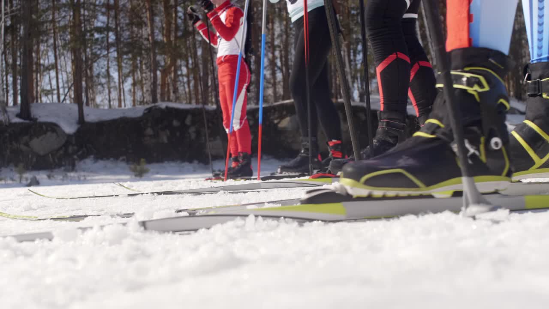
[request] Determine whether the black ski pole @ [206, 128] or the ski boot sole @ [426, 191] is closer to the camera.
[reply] ski boot sole
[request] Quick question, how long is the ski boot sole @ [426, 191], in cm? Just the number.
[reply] 32.8
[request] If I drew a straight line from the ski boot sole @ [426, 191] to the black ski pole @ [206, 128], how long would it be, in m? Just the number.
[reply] 2.242
